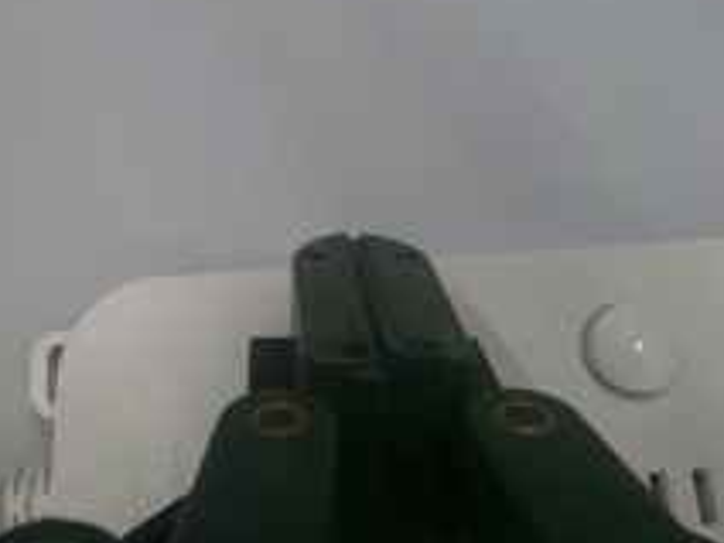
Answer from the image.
Operator: Could you tell me how far apart the surface at 466,97 and the surface at 367,216 really are?
Robot: About 35 mm.
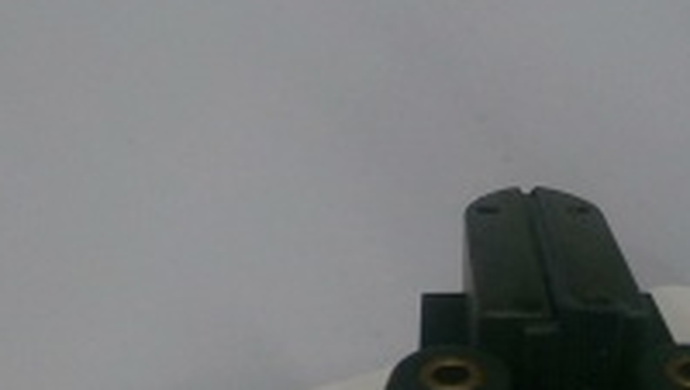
Operator: Could you tell me how far apart the surface at 581,188 and the surface at 491,250 really are?
Robot: About 123 mm.
